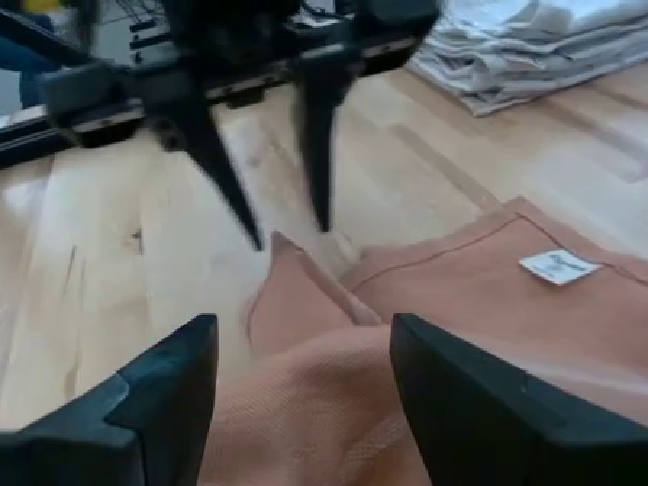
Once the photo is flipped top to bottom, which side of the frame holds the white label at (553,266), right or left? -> Right
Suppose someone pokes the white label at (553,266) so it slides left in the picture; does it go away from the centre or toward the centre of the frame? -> Toward the centre
